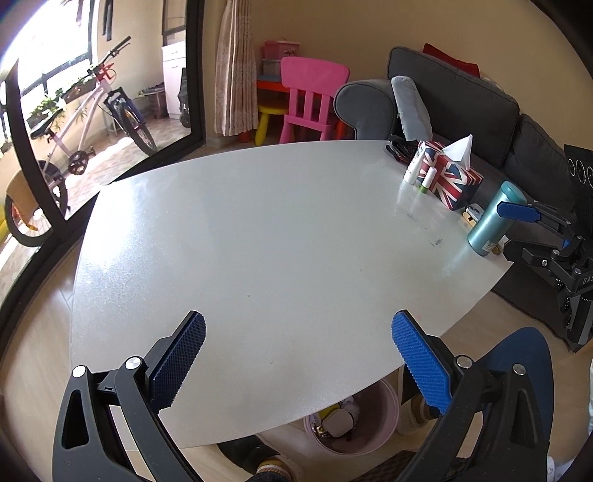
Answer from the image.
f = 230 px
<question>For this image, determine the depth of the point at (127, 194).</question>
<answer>around 374 mm</answer>
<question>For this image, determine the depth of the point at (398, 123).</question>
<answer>around 663 mm</answer>
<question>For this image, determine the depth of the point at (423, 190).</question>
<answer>around 470 mm</answer>
